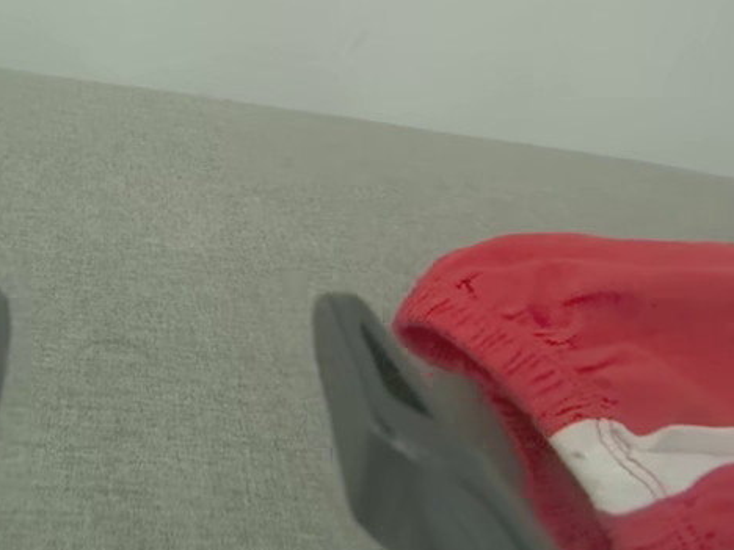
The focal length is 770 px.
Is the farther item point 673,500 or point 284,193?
point 284,193

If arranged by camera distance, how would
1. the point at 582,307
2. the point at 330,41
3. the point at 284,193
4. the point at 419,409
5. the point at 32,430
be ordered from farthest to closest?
the point at 330,41
the point at 284,193
the point at 582,307
the point at 32,430
the point at 419,409

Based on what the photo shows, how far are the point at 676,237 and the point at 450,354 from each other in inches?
10.08

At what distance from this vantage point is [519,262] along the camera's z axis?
0.25 meters

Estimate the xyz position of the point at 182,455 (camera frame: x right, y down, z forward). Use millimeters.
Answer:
(-51, 51, 209)

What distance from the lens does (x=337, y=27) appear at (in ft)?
2.13

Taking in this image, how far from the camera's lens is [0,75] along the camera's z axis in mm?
384

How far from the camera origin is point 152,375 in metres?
0.23

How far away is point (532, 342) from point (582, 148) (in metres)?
0.60

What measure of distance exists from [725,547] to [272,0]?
532 mm

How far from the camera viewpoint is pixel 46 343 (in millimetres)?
221

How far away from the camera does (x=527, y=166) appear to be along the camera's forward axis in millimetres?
483

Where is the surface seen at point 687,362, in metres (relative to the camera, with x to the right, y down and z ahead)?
(0.087, 0.025, 0.246)

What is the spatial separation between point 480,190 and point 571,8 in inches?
13.90

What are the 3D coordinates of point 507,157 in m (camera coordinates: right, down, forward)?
(0.078, -0.069, 0.488)

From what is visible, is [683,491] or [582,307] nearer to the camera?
[683,491]

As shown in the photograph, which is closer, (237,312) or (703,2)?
(237,312)

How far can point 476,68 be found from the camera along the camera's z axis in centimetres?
70.8

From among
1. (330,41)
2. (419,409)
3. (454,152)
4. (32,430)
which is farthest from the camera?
(330,41)

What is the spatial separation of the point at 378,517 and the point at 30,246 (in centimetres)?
21.0

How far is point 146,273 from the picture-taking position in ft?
0.87

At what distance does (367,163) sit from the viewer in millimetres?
410

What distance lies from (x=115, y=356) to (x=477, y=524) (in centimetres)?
17.3
